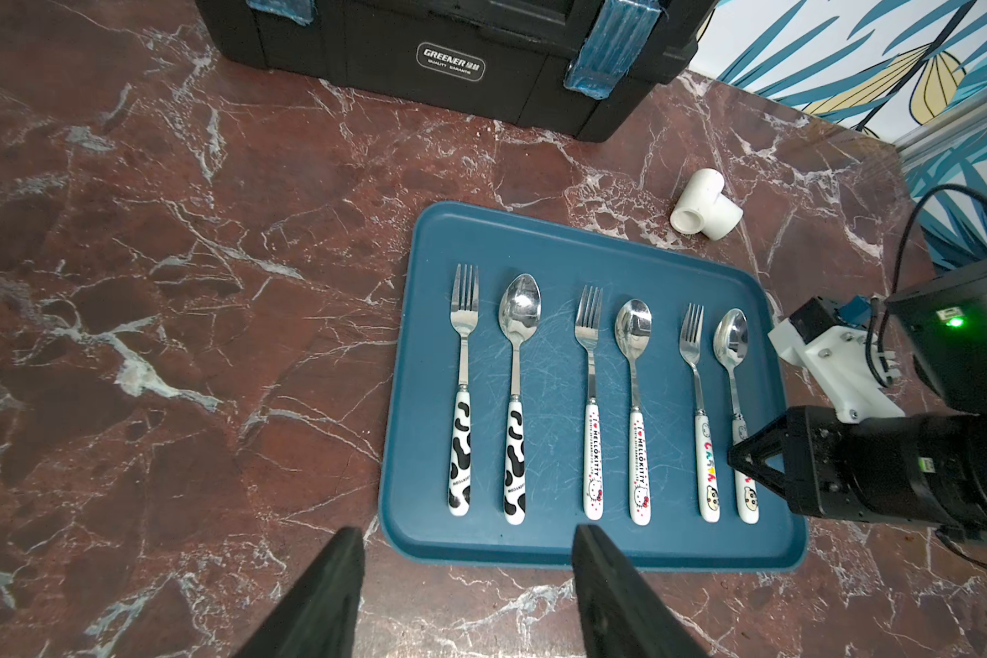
forward gap from the fingertips along the gripper's axis to the fork near (695, 314)	28 centimeters
the spoon near (521, 300) lateral side relative to the gripper	right
the fork near (695, 314) horizontal offset from tool tip	23 centimeters right
pre-approach fingertip alignment for the blue tray near (463, 233)	0 centimeters left / 1 centimeter up
